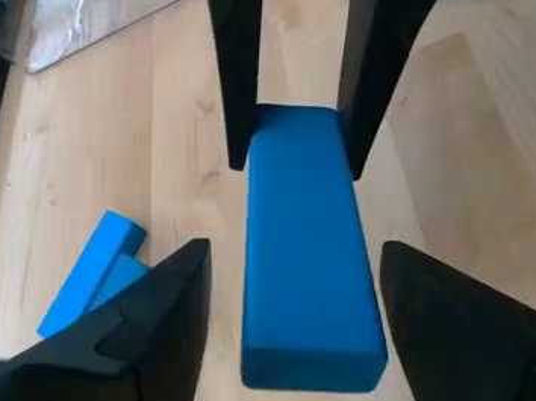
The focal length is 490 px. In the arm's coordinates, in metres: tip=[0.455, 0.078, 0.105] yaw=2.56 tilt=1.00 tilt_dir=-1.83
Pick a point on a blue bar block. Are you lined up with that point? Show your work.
Blue bar block: at (306, 250)
Spot straight below the gripper: (302, 265)
Gap right in the image ≈ 0.007 m
Gap up in the image ≈ -0.004 m
Image right, in the arm's axes = (cos(yaw), sin(yaw)) = (cos(2.56), sin(2.56)) = (-0.836, 0.549)
Image up, in the arm's axes = (-sin(yaw), cos(yaw)) = (-0.549, -0.836)
Move = gap right * image right + gap up * image up = 0.007 * (-0.836, 0.549) + (-0.004) * (-0.549, -0.836) = (-0.004, 0.007) m
New position = tip + move = (0.455, 0.078) + (-0.004, 0.007) = (0.451, 0.085) m
Length of the move = sqrt((-0.004)^2 + 0.007^2) = 0.008 m
Lined up (within 0.02 m)? 0.008 < 0.02, so yes
